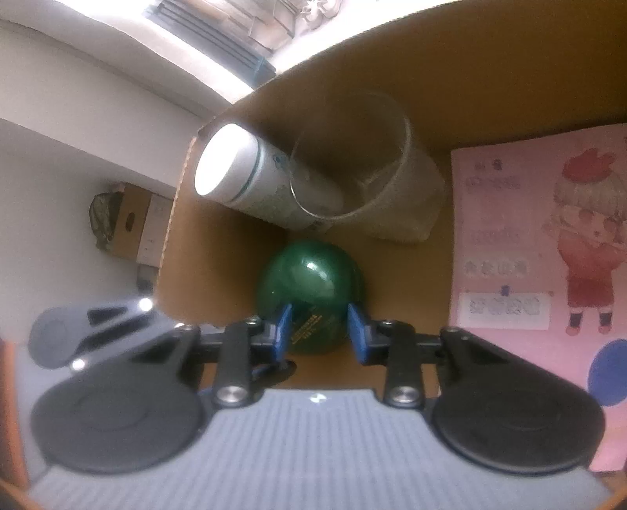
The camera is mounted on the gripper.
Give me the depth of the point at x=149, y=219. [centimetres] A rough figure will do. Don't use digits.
One hundred eleven centimetres

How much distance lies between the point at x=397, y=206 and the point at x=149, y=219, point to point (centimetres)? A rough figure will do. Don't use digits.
One hundred twenty-four centimetres

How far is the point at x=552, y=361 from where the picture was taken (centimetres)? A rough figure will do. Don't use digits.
Eleven centimetres

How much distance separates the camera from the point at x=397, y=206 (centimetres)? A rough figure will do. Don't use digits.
Fourteen centimetres

